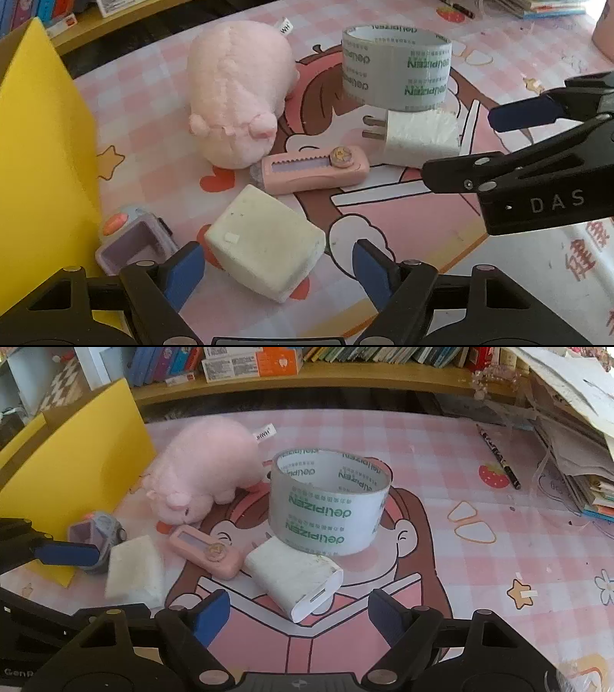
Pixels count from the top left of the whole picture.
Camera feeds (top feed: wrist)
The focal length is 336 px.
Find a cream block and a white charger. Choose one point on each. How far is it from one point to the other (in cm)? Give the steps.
Cream block: pixel (268, 243), depth ≈ 16.4 cm
White charger: pixel (418, 137), depth ≈ 19.8 cm
Difference in the image plane ≈ 10.9 cm
Depth difference = 19.8 - 16.4 = 3.4 cm
Straight-line distance = sqrt(difference in the image plane^2 + depth difference^2) = sqrt(10.9^2 + 3.4^2) = 11.4 cm
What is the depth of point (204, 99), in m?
0.19
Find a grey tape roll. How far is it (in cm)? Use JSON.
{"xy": [396, 67], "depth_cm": 19.6}
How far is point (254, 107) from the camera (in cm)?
18.9
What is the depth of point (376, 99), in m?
0.21
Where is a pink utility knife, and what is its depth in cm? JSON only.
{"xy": [314, 168], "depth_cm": 20.4}
